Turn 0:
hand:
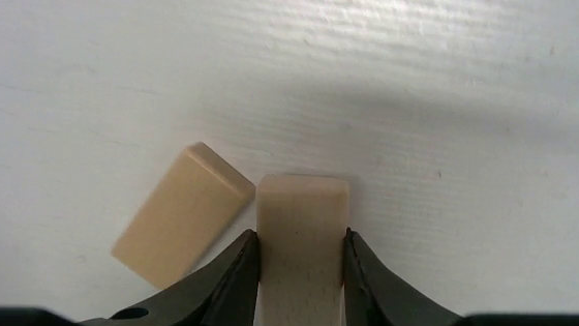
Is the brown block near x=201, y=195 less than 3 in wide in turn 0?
yes
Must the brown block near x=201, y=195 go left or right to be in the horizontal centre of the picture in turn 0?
right
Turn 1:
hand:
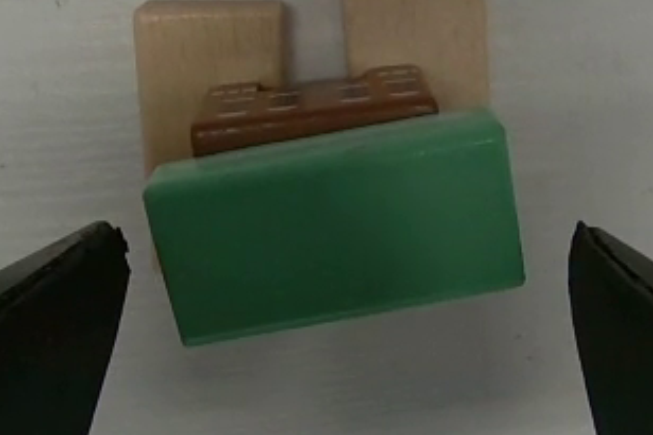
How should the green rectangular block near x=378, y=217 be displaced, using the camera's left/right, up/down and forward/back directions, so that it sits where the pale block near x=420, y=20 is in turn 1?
right: 0.3 in; up: 1.5 in; forward: 1.4 in
